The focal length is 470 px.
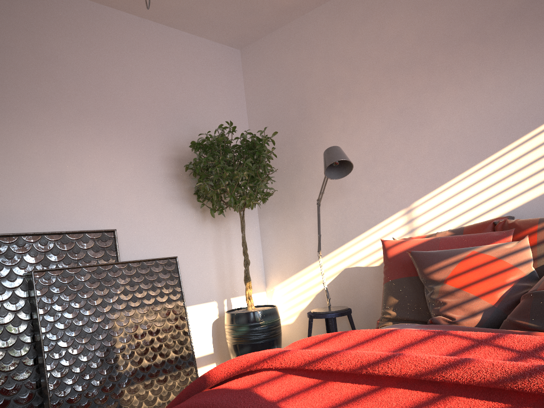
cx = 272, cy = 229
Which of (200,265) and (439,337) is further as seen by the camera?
(200,265)

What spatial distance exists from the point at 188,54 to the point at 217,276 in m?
1.90

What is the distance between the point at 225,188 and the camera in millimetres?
3476

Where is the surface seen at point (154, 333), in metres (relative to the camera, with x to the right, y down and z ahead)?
(-0.80, 0.71, 3.21)

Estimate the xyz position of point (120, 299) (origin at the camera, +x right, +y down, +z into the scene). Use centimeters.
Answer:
(-99, 46, 310)

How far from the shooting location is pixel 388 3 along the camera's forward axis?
11.2 feet

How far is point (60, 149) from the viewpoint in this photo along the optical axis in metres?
3.11

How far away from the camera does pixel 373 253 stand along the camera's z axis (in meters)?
3.57

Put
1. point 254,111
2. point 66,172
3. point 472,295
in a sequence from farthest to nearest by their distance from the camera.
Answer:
point 254,111 > point 66,172 > point 472,295

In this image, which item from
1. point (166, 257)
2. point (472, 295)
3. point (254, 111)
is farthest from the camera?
point (254, 111)

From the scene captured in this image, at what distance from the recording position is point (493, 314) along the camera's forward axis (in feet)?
7.00

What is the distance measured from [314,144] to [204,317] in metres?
1.69

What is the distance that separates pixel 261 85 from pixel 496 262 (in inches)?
108

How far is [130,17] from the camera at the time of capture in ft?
11.9

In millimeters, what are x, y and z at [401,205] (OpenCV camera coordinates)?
(935, -178, 3400)

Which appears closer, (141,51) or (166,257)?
(166,257)

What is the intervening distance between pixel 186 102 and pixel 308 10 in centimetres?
126

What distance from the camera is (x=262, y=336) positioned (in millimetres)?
3487

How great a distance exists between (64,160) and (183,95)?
1.21 m

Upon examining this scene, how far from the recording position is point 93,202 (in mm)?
3237

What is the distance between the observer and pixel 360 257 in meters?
3.65

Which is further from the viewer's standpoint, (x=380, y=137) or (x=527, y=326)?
(x=380, y=137)

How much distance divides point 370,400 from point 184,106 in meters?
3.18
